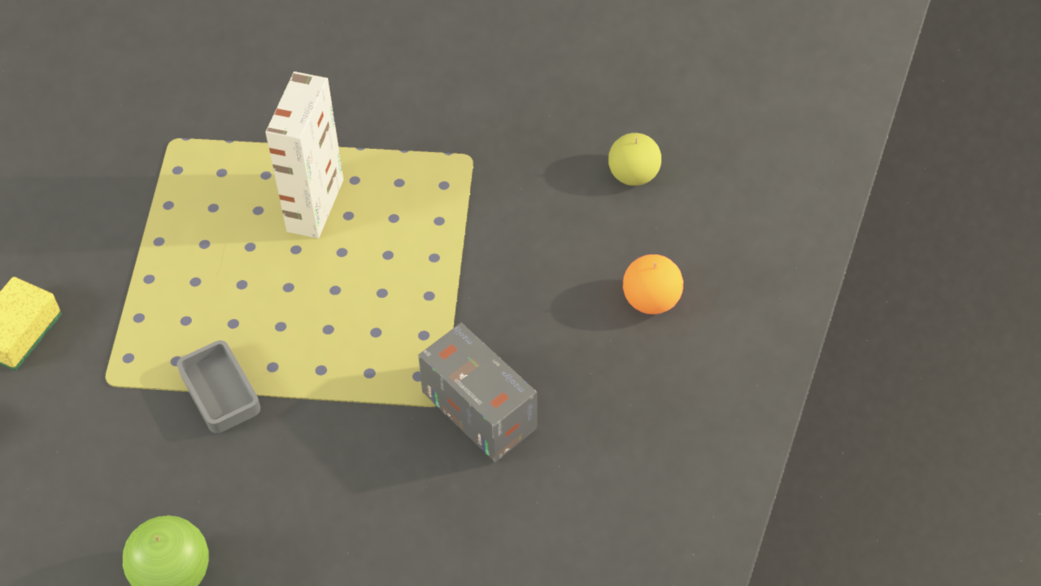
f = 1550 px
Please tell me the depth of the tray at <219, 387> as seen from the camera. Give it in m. About 1.69m
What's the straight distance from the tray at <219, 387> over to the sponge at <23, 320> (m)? About 0.23m
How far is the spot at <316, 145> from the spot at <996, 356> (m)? About 1.46m
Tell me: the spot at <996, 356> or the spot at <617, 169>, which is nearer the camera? The spot at <617, 169>
